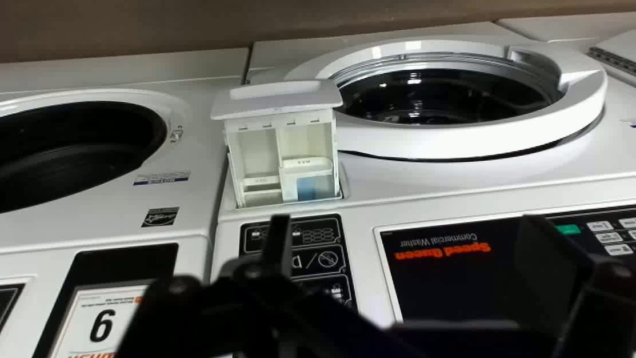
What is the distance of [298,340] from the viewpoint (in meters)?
0.091

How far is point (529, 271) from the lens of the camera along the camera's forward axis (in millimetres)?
147

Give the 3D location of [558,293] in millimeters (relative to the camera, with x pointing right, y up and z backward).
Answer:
(75, -36, -130)

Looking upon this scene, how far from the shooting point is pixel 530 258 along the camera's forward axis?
0.147 m

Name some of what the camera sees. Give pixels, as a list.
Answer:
- pulled-out detergent drawer (280, 142)

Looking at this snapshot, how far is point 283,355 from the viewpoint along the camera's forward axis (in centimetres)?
9.8

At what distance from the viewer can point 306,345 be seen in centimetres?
8.9

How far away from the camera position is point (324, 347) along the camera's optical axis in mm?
82

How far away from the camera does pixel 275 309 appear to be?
0.095m

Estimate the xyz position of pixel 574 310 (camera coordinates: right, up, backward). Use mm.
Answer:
(57, -29, -91)

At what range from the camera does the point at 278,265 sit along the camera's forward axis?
0.120 m

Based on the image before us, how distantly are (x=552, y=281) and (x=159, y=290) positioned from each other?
118 mm
